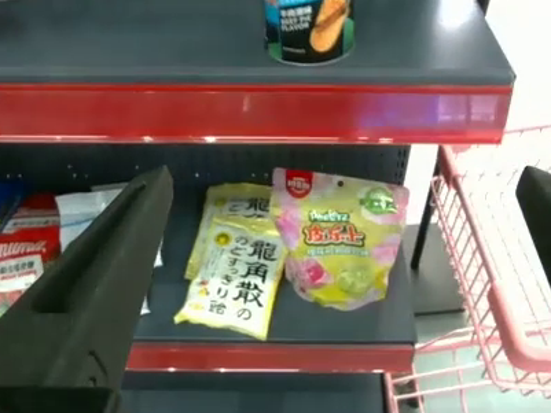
Operator: Please tell me the depth of the point at (349, 404) as seen from the camera.
Robot: 93.0 cm
Operator: Looking at this photo, is the point at (30, 63) farther from the camera than the point at (252, 2)? (Y/N)
Robot: N
Operator: What depth would a depth sensor at the camera report for the point at (95, 54)?
Robot: 33.4 cm
Operator: Report the depth value at the point at (463, 373).
Robot: 104.4 cm
Operator: What's the distance from my viewpoint to the point at (286, 305)?
Robot: 65.2 cm
